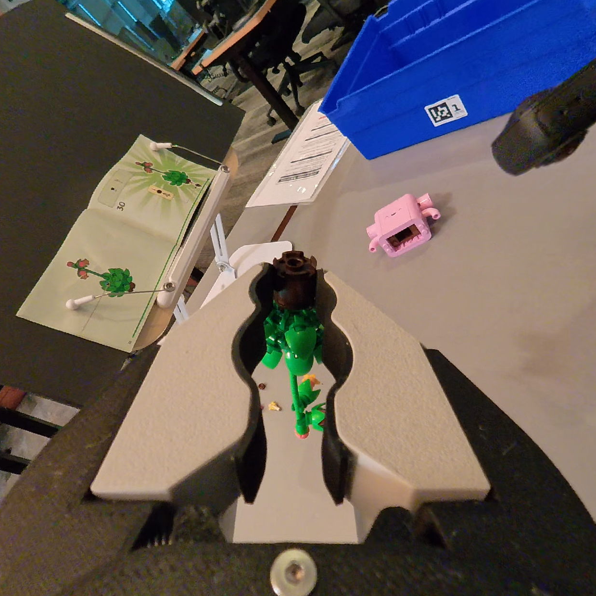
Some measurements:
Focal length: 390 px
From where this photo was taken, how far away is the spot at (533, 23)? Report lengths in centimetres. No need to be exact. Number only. 34
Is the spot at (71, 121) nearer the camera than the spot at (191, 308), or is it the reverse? spot at (71, 121)
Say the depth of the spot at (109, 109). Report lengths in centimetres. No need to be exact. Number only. 48
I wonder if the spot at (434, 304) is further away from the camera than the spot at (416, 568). Yes
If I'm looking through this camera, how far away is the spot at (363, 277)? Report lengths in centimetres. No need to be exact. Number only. 43
